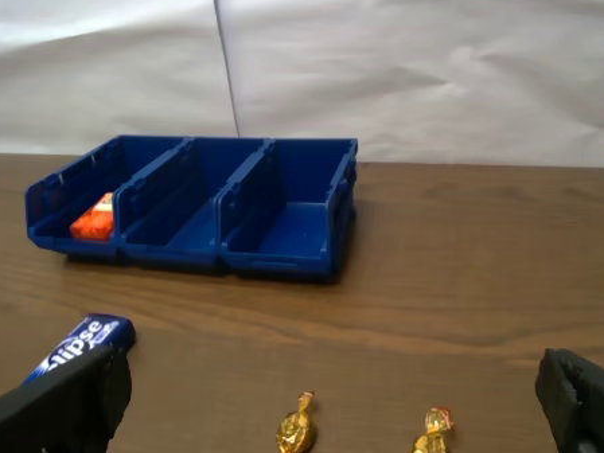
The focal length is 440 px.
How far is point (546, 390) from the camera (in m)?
0.10
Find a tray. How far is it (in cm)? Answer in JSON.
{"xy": [201, 225], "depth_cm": 48.1}
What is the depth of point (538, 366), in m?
0.30
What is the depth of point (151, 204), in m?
0.43
